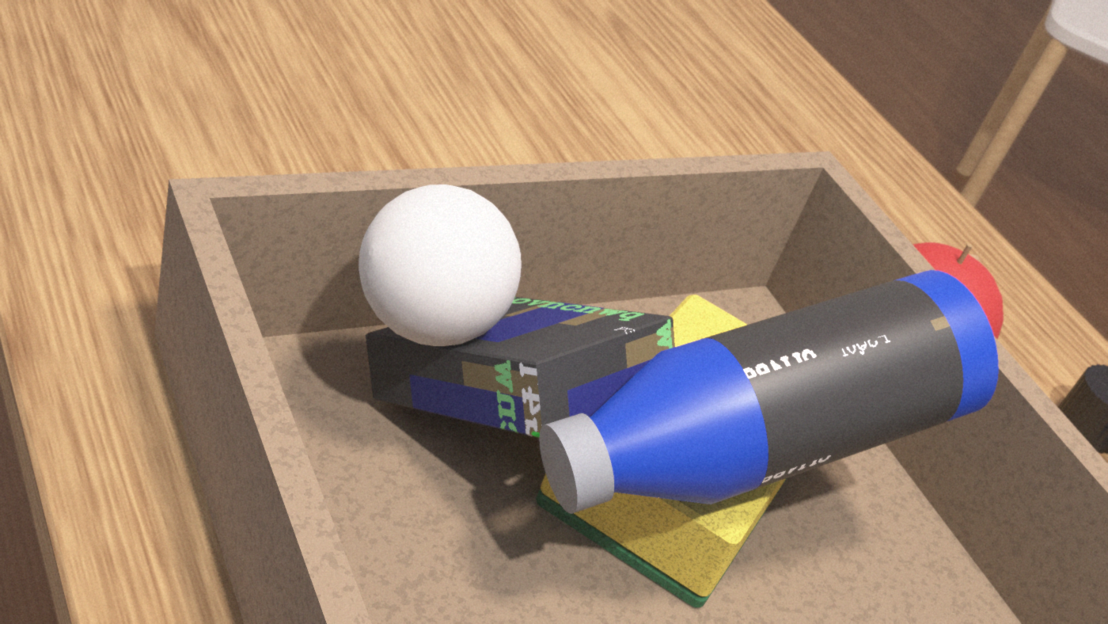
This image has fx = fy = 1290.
1. For the log: distance between the bottle at pixel (x=781, y=397) and pixel (x=539, y=534)?
11.2 centimeters
2. What is the distance between the camera and the ball at pixel (x=440, y=265)?
42.7 centimeters
3. how far away is pixel (x=956, y=503) from the camera in this shot
53.2 centimeters
4. Guess how far pixel (x=797, y=28) is from the lens.
263.7 centimeters
5. what is distance of the box at pixel (x=521, y=364) to the camera
43.1 centimeters
6. I'm wondering how far the ball at pixel (x=440, y=265) is from the box at pixel (x=521, y=364).
4.2 centimeters
7. Which is farther from the spot the photo was taken from, the bottle at pixel (x=781, y=397) or pixel (x=1001, y=393)?
pixel (x=1001, y=393)
8. Estimate how far pixel (x=956, y=503) lies from pixel (x=797, y=28) in the physical scene.
223.0 centimeters
